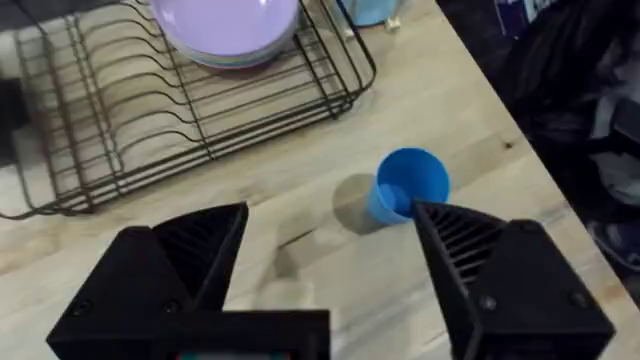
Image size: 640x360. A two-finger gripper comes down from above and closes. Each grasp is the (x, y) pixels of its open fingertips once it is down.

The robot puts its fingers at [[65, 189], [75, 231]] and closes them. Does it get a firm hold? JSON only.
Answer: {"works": true}

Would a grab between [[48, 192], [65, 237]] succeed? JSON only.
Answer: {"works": true}

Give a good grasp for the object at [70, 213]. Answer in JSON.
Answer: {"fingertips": [[73, 191], [83, 223]]}

